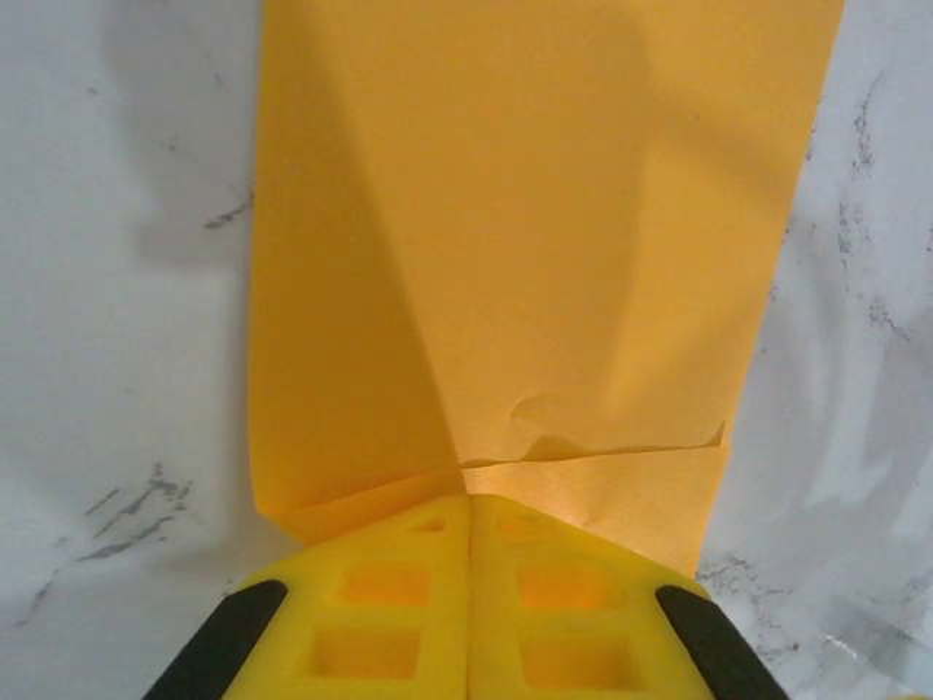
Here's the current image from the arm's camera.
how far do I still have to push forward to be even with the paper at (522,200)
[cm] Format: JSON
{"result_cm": 1.3}

